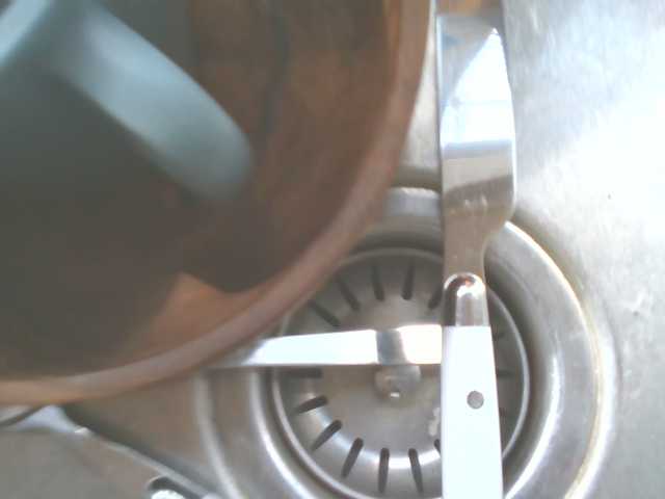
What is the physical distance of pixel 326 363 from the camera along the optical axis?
0.612 feet

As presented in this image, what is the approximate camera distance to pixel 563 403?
0.182 metres

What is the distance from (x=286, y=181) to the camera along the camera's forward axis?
173mm

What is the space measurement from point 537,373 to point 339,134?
92mm

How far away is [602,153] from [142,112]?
0.132 m

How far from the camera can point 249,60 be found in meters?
0.178

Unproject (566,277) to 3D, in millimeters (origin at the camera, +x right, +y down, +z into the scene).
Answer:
(67, 9, 182)

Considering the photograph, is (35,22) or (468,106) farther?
(468,106)

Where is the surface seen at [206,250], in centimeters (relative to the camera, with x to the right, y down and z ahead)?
(-3.6, 0.2, 17.6)

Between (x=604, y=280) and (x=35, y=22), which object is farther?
(x=604, y=280)

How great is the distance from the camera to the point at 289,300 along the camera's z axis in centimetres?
13.3

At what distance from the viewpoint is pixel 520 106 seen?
0.602 feet

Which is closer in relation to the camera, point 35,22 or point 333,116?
point 35,22

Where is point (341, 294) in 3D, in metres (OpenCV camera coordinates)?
(0.002, 0.017, 0.205)

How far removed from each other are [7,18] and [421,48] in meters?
0.076

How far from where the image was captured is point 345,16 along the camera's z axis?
0.527ft

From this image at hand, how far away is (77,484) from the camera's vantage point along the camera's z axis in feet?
0.600

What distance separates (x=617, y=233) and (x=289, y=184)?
94 mm

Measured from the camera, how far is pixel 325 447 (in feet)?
0.653

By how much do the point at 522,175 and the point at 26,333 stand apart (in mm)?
140

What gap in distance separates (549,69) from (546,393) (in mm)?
94
